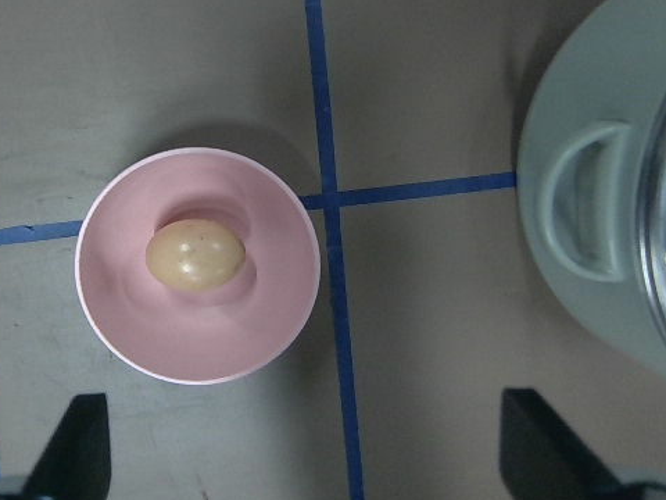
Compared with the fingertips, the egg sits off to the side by 4.2 cm left.
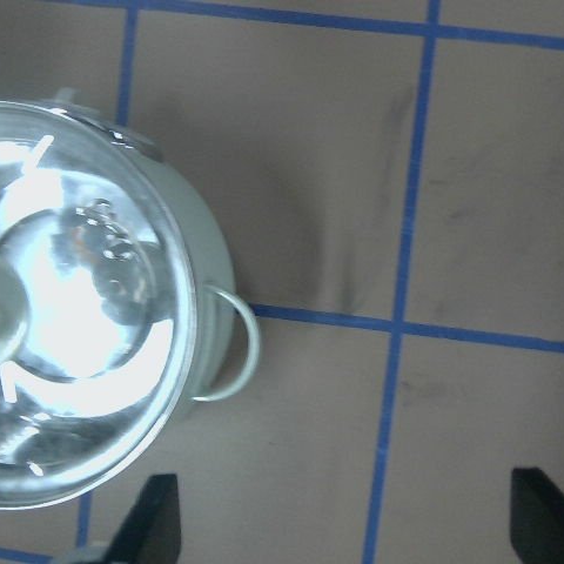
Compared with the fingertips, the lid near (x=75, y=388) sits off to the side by 17.2 cm left.
